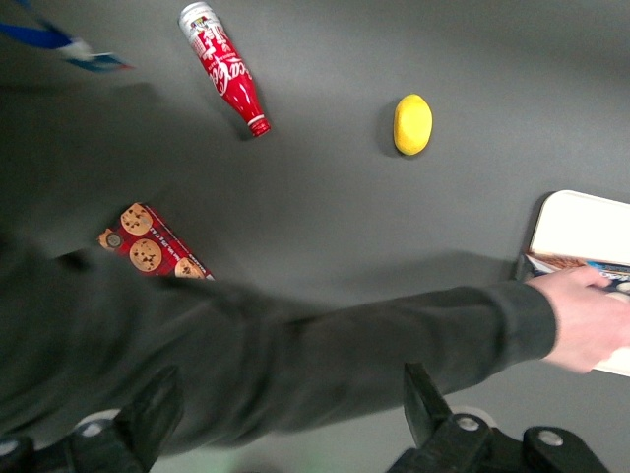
From where the picture was taken, the spot at pixel (402,94) is about 501 millimeters away.
Along the camera's viewing axis, the spot at pixel (482,176) is 520 millimeters out.
In this image, the depth of the spot at pixel (323,271) is roughly 557 millimeters.
Checking the spot at pixel (197,333) against the spot at pixel (148,68), the one with less depth is the spot at pixel (197,333).
The estimated depth of the spot at pixel (395,37) from the camera is 487 millimeters.
The spot at pixel (381,348) lies at roughly 290 millimeters from the camera.
